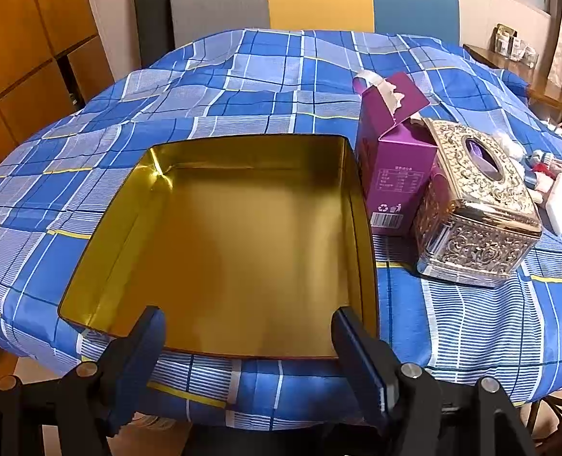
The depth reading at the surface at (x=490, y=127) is 51.5 cm.
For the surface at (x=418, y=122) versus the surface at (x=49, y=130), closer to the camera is the surface at (x=418, y=122).
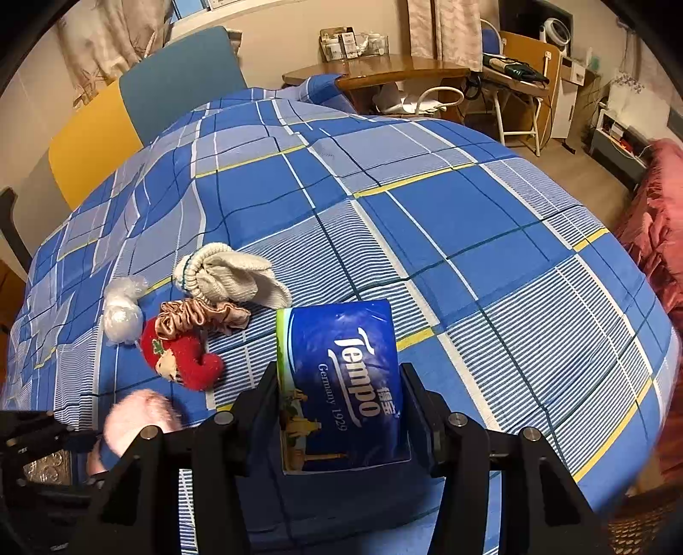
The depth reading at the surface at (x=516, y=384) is 13.8 cm.
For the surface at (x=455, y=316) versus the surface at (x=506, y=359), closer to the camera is the surface at (x=506, y=359).
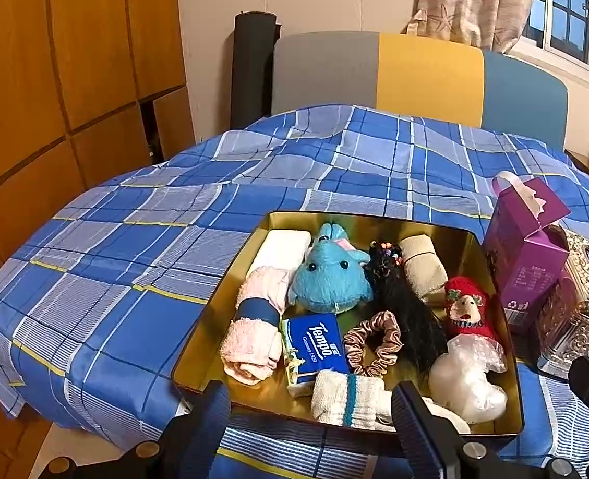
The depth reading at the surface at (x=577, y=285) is 21.2 cm.
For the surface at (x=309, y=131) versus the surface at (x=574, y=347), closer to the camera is the surface at (x=574, y=347).
